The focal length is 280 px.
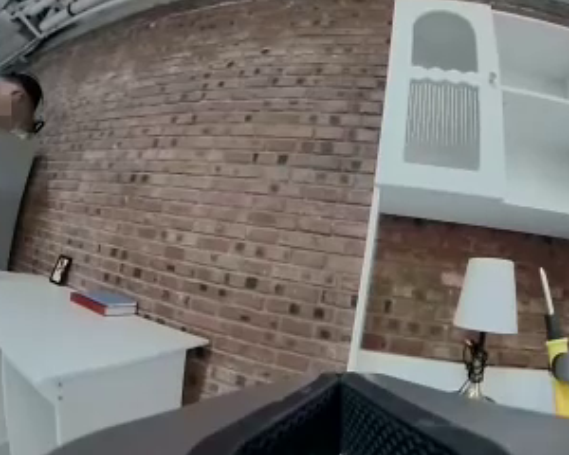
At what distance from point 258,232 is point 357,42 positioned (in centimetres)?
90.3

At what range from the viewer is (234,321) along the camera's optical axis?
100.8 cm

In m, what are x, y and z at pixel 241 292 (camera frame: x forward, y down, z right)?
(1.018, 0.233, -0.155)

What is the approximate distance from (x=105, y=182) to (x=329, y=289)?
1218 millimetres

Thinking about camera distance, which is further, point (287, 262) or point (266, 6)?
point (266, 6)

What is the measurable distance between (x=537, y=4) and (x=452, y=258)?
1.39 m

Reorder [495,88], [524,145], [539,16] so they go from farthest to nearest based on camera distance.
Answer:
[539,16] > [524,145] > [495,88]

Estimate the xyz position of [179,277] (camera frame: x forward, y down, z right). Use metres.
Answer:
(1.115, 0.194, -0.417)

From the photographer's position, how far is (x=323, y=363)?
2.902 feet

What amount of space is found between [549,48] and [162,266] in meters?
1.65

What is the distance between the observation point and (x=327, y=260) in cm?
94.5

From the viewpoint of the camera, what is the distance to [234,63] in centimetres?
125.9

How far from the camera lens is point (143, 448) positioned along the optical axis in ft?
0.20

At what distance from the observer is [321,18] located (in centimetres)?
117.4

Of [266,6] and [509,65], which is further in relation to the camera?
[266,6]

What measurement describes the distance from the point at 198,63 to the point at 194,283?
1060 millimetres

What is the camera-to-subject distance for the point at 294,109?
43.36 inches

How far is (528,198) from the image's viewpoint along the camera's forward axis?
0.70 meters

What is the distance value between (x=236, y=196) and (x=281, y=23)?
886mm

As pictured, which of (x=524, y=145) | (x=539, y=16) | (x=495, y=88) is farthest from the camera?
(x=539, y=16)

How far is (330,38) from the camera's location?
112.9 centimetres

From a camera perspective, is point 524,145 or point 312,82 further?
point 312,82

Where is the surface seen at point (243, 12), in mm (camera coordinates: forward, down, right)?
(1338, -1133, -251)
